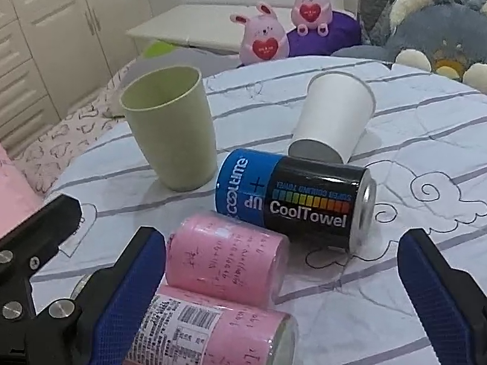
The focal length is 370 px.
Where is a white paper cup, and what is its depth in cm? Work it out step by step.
Location: (338, 107)
Edge pixels: (303, 109), (364, 128)
Span in pixels = sqrt((364 - 303)^2 + (128 - 109)^2) = 64 px
Real span: about 5.9 cm
Depth = focal length * real span / span in pixels = 370 * 5.9 / 64 = 34.1 cm
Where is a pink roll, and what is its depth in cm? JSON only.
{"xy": [218, 354], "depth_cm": 15.8}
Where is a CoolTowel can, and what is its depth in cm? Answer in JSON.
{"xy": [321, 204], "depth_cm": 24.5}
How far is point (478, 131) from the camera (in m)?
0.355
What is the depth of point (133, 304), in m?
0.085
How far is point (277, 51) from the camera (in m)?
0.810
